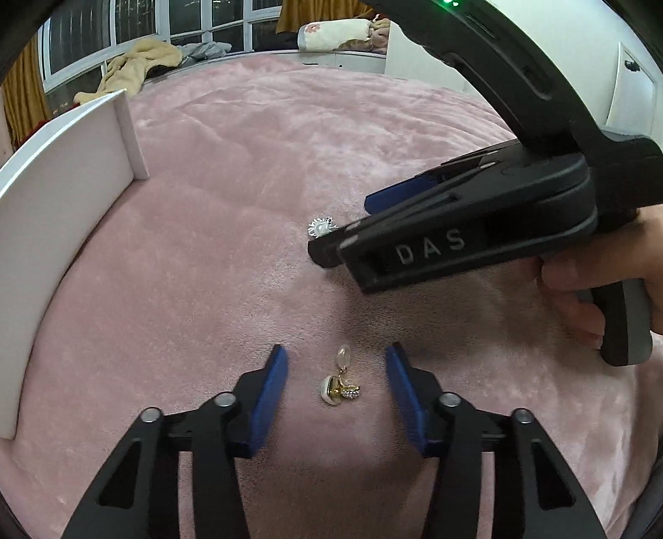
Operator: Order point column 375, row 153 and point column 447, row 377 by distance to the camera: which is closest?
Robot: That's point column 447, row 377.
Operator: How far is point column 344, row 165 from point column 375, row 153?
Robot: Around 4.6 cm, point to point.
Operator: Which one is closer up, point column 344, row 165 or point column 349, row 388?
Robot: Point column 349, row 388 is nearer.
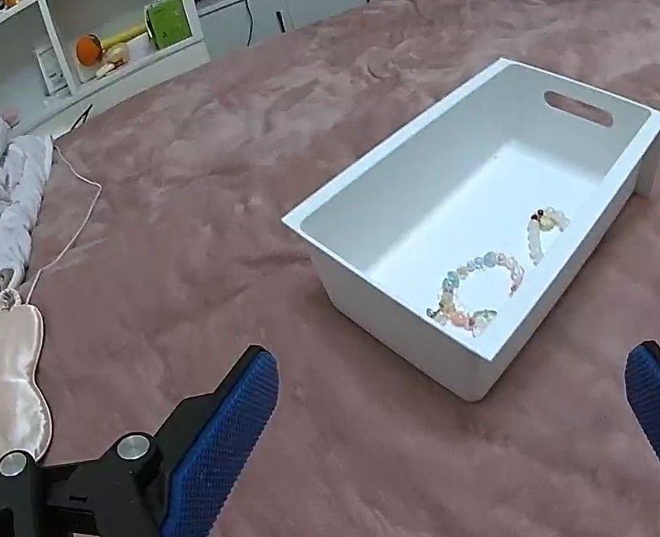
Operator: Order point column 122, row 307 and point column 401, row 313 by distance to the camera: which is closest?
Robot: That's point column 401, row 313.
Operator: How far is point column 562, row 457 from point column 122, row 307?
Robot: Around 41.5 cm, point to point.
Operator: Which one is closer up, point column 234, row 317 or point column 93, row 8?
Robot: Point column 234, row 317 is nearer.
